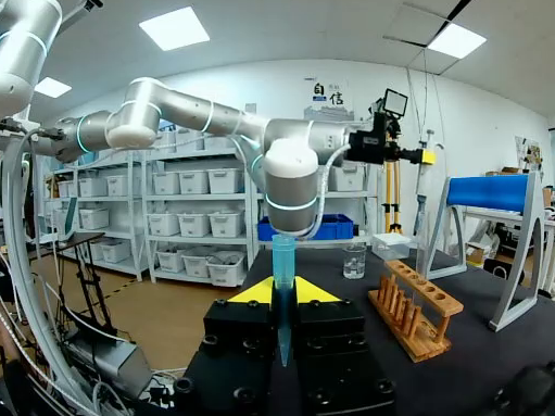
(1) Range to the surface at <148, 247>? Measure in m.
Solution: 2.17 m.
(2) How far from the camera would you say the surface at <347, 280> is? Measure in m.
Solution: 0.57 m.
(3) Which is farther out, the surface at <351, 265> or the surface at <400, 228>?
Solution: The surface at <400, 228>.
